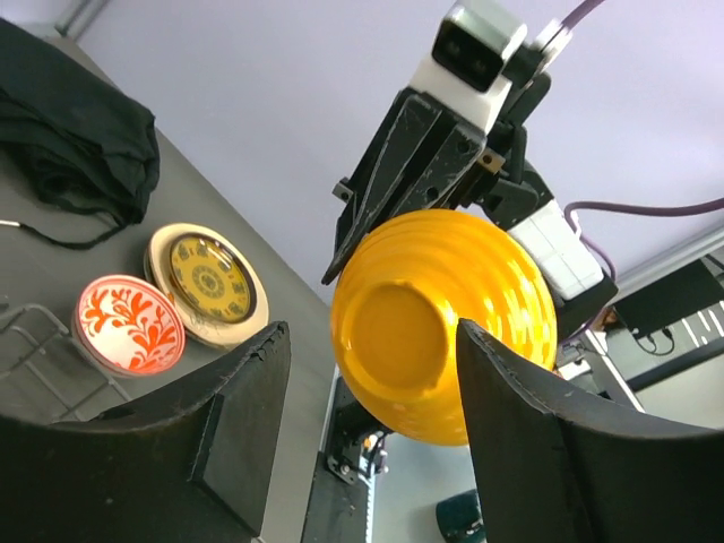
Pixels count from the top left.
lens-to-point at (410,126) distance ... 26.4 cm.
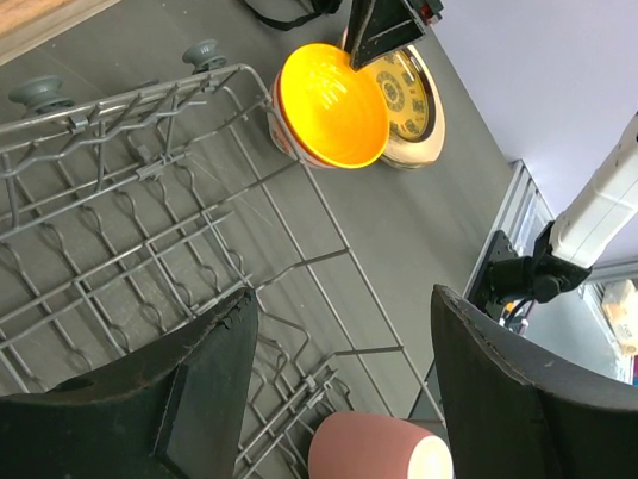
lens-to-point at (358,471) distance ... 36.7 cm.
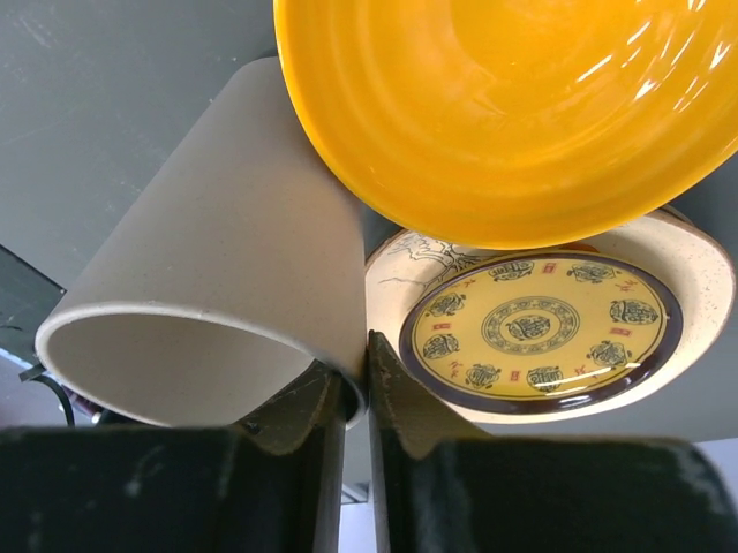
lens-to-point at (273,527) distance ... 5.2 cm.
